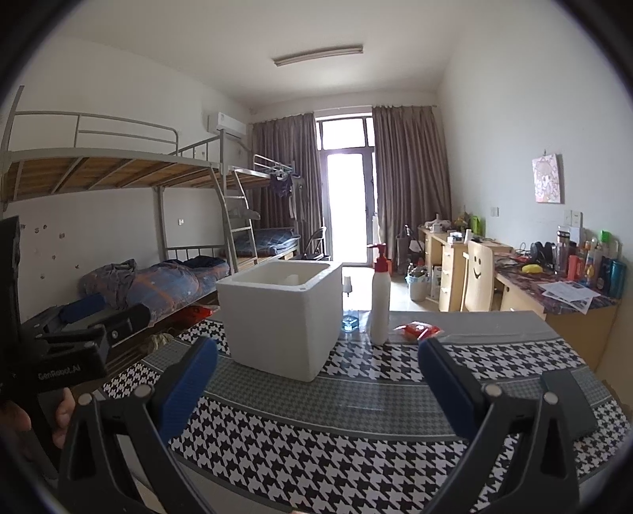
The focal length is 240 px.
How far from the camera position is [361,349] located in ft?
1.469

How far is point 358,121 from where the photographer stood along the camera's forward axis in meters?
3.541

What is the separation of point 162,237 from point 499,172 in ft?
11.464

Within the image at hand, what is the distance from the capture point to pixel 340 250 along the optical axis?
412.9cm

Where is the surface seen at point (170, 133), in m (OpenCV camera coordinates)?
(-1.800, -1.663, 2.233)

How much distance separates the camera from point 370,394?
323 mm

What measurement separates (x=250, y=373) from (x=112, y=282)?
1.761 meters

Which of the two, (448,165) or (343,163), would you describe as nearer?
(448,165)

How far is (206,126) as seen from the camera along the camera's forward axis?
9.224 ft

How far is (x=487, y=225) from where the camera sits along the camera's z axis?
1987 millimetres

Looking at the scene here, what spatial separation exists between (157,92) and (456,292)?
3807 mm

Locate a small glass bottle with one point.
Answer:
(350, 316)

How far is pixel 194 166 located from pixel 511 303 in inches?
88.27

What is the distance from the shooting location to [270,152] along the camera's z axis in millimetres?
3852

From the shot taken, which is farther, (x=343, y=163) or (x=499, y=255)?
(x=343, y=163)

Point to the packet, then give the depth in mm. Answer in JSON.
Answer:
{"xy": [419, 330], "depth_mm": 447}

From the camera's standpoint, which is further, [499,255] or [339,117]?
[339,117]

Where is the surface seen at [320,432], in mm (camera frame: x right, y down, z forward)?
(4, 207, 257)

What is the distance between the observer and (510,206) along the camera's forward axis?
1.453m
